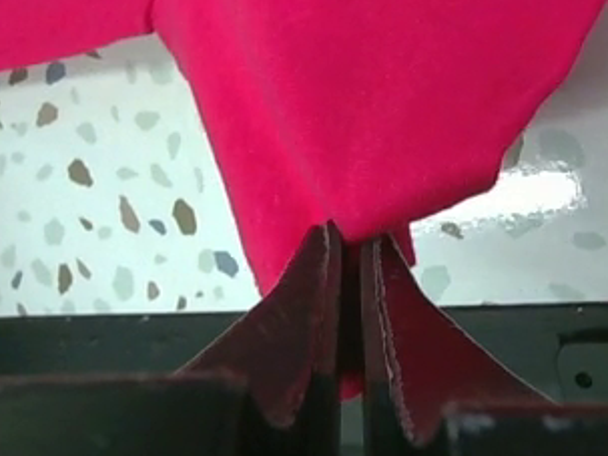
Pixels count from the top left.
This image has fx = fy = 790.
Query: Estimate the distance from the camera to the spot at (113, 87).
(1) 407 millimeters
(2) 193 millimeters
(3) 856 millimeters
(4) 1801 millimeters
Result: 1
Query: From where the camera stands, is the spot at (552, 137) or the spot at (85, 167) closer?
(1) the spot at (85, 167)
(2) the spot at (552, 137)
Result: 2
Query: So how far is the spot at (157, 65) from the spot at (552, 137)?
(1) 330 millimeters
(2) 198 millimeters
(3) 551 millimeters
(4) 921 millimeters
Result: 2
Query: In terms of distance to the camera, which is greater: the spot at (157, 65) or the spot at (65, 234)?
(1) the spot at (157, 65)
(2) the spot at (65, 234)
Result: 2
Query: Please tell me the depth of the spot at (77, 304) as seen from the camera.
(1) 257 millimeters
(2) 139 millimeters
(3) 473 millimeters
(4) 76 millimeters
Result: 3
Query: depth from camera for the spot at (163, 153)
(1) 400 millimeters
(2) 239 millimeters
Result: 1
